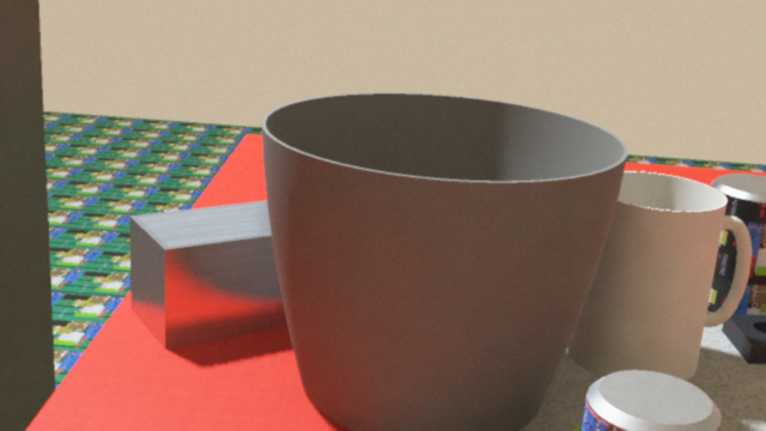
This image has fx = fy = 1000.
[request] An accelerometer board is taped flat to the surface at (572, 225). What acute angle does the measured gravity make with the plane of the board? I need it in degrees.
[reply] 7
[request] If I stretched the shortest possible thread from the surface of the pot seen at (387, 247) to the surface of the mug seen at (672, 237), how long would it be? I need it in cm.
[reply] 1.2
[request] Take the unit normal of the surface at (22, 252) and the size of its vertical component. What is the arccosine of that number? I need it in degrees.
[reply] 90
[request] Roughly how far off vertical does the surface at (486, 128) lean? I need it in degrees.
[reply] 4
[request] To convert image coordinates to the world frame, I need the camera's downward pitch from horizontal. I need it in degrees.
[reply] 18
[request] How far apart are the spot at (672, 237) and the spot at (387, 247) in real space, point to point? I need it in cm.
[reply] 22.8
